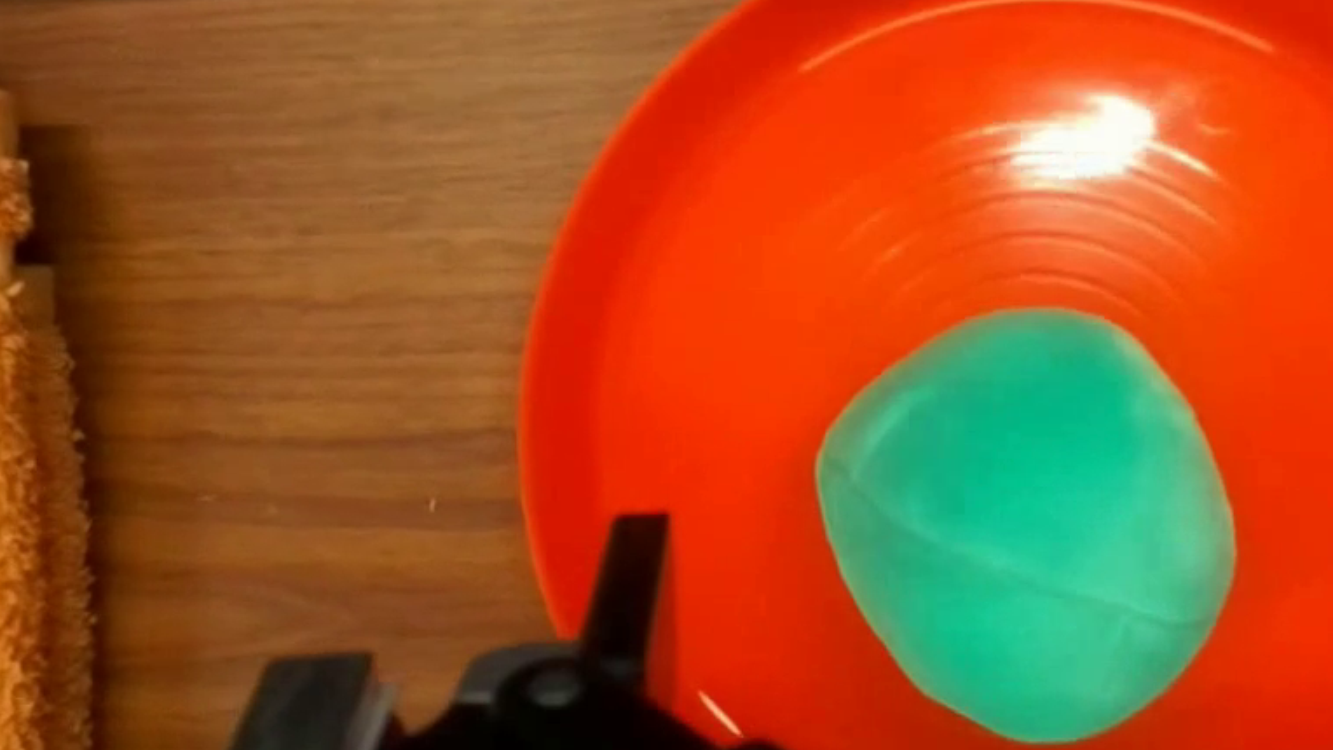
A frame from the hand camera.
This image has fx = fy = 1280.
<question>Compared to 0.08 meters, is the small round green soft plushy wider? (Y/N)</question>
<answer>N</answer>
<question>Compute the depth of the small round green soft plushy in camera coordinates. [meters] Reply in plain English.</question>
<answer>It's about 0.181 meters away.</answer>
